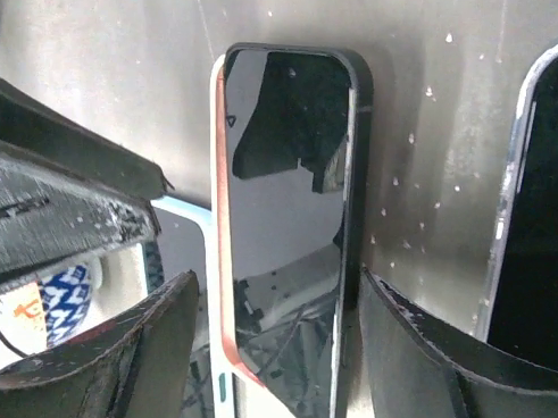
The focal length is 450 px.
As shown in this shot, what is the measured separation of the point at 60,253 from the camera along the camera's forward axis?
0.492 feet

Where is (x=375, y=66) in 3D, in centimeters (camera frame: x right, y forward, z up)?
(3.1, 14.3, 4.6)

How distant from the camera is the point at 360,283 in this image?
14.1 cm

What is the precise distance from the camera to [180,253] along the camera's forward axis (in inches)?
9.45

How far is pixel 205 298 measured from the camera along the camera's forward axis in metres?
0.228

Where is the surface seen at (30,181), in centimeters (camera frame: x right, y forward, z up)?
(-7.7, 13.8, 0.9)

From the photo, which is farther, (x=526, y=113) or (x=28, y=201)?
(x=28, y=201)

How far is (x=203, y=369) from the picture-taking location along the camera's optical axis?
24.3 centimetres

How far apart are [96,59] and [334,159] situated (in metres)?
0.219

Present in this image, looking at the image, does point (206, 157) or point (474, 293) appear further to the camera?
point (206, 157)

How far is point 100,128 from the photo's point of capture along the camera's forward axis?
0.305 m

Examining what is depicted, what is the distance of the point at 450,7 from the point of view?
4.81 inches

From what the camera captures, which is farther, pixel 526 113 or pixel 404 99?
pixel 404 99

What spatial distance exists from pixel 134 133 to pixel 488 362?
0.796 ft

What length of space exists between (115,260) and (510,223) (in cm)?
29.3

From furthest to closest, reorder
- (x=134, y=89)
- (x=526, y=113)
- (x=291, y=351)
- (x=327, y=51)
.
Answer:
1. (x=134, y=89)
2. (x=291, y=351)
3. (x=327, y=51)
4. (x=526, y=113)

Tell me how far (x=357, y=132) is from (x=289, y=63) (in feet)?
0.107

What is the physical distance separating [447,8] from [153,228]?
0.375ft

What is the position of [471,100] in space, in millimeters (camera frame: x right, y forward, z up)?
(54, 123, 30)

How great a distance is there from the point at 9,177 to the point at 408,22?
0.129 meters

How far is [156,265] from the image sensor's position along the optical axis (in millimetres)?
263

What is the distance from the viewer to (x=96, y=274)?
34.8 cm

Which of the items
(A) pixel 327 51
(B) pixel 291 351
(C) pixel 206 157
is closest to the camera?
(A) pixel 327 51
